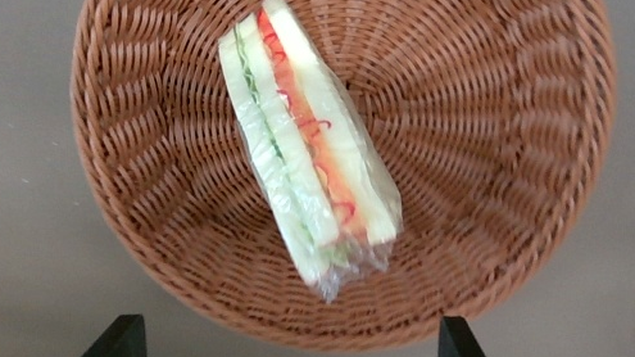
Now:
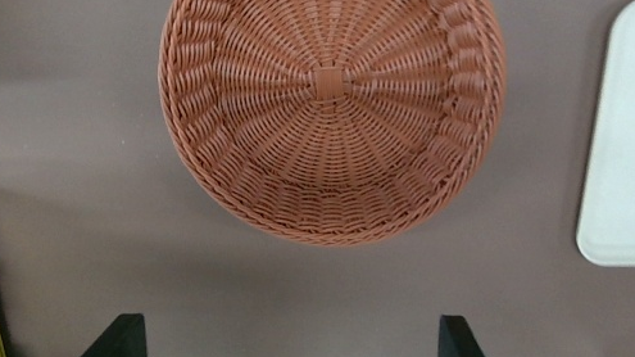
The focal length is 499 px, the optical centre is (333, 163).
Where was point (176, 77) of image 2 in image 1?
[100, 95]
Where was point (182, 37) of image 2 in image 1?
[112, 32]
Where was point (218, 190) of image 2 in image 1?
[162, 268]
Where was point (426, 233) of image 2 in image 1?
hidden
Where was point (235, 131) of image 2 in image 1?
[193, 175]
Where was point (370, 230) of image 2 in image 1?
[387, 333]
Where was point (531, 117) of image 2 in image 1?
[618, 175]
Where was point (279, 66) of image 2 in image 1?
hidden
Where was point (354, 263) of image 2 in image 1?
out of view
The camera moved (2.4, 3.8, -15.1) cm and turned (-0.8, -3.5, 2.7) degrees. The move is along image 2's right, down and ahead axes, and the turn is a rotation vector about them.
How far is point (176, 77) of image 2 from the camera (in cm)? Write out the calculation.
Match in image 1: (100, 95)
Lens distortion: small
With the camera's turn undone = (100, 95) rotated by (0.8, 3.5, -2.7) degrees = (133, 100)
Disparity in x = 133 - 176 = -43 px
Pixels from centre = 133 - 333 = -200 px
Depth = (focal length · move right - pixels from centre · move ahead) / disparity = (499 · 2.4 - (-200) · (-15.1)) / (-43) = (1197.6 - 3020) / (-43) = -1822.4 / (-43) = 42.4 cm
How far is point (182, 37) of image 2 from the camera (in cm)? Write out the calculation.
Match in image 1: (112, 32)
Lens distortion: small
With the camera's turn undone = (112, 32) rotated by (0.8, 3.5, -2.7) degrees = (141, 38)
Disparity in x = 141 - 182 = -41 px
Pixels from centre = 141 - 333 = -192 px
Depth = (focal length · move right - pixels from centre · move ahead) / disparity = (499 · 2.4 - (-192) · (-15.1)) / (-41) = (1197.6 - 2899.2) / (-41) = -1701.6 / (-41) = 41.5 cm
